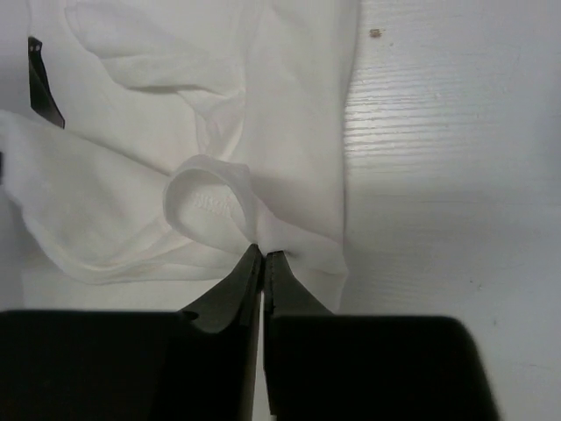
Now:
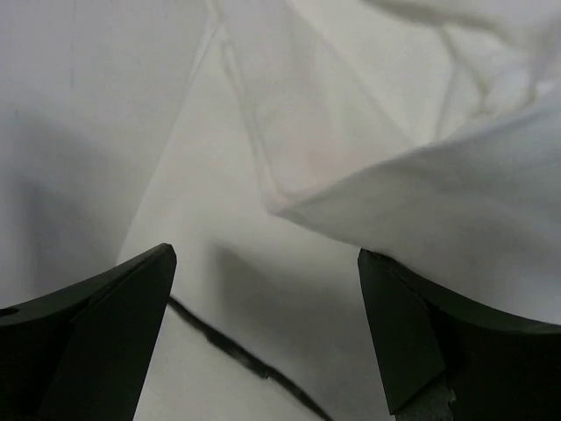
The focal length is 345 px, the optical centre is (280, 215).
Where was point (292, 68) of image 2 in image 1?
[103, 144]
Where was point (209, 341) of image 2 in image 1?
hidden
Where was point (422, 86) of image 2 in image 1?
[184, 129]
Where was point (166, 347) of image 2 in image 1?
hidden
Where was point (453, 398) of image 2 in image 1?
on the gripper
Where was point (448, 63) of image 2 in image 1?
[193, 110]
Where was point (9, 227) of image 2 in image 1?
out of view
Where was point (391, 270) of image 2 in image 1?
on the gripper
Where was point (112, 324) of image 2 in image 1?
on the gripper
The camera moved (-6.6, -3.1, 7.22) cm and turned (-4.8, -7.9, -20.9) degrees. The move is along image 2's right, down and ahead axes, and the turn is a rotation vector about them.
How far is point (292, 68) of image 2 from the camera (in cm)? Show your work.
In image 1: (103, 144)
Lens distortion: small
With the camera's turn undone = (103, 144) rotated by (4.8, 7.9, 20.9) degrees = (195, 69)
Parallax in x = 195 − 292 = -97 px
Pixels from centre = 195 − 280 = -85 px
Depth = (focal length × move right − pixels from centre × move ahead) ÷ parallax = (345 × (-6.6) − (-85) × 7.22) ÷ (-97) = (-2277 − (-613.7)) ÷ (-97) = -1663.3 ÷ (-97) = 17.1 cm
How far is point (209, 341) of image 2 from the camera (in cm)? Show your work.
In image 1: hidden, so can't triangulate
Depth ≈ 20.3 cm
